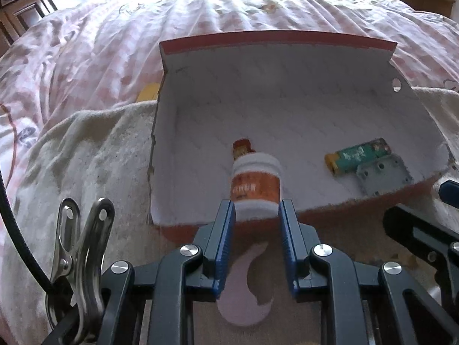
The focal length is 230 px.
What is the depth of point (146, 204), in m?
0.193
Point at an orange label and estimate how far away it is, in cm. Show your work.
Location: (253, 185)
Opposite edges: (231, 185), (279, 188)
Apparent size = sqrt((279 - 231)^2 + (188 - 185)^2) = 48 px
Physical size ≈ 3.6 cm
Depth = focal length * physical size / apparent size = 230 * 3.6 / 48 = 17.2 cm
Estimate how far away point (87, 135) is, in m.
0.233
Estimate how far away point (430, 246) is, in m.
0.074
